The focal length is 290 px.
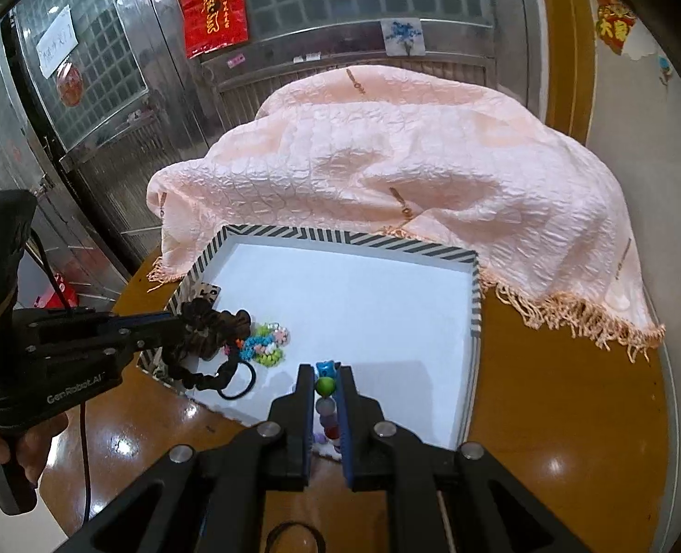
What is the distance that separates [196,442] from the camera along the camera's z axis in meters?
0.218

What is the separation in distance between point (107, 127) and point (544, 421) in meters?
1.227

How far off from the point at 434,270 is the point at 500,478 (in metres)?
0.275

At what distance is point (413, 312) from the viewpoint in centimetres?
28.3

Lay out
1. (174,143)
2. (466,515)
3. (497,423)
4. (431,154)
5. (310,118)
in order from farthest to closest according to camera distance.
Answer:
(174,143) → (310,118) → (431,154) → (497,423) → (466,515)

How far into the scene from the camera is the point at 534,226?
0.239 meters

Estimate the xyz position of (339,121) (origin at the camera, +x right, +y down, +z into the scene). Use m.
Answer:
(0.002, -0.241, 0.395)

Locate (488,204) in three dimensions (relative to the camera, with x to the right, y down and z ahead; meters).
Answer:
(0.155, -0.078, 0.262)

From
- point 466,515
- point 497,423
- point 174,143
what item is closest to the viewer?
point 466,515

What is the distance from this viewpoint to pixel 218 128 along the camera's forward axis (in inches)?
24.33

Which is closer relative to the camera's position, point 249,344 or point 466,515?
point 466,515

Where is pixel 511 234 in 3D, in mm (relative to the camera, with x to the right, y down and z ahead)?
(190, -49, 272)

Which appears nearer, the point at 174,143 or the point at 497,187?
the point at 497,187

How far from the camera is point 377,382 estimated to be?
241 mm

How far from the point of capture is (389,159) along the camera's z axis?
34.7cm

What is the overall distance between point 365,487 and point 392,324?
220 mm

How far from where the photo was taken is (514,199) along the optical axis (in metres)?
0.233

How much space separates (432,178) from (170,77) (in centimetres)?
69.5

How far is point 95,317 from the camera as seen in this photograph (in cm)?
13.5

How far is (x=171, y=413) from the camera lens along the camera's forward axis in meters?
0.241

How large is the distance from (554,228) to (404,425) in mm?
238

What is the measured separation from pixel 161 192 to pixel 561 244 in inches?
20.75

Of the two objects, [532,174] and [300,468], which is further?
[532,174]
